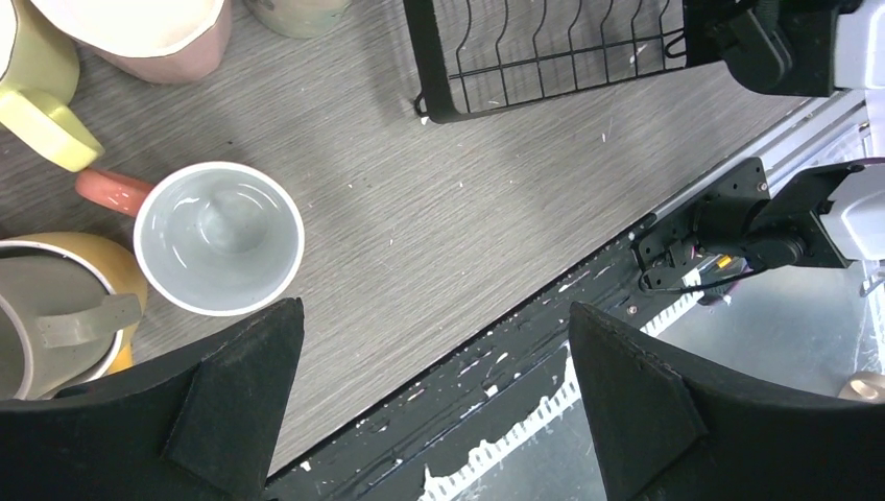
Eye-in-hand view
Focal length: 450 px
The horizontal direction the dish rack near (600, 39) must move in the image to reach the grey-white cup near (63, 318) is left.
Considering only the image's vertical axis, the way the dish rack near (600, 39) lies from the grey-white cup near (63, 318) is up.
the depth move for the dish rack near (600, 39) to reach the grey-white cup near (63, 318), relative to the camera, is closer
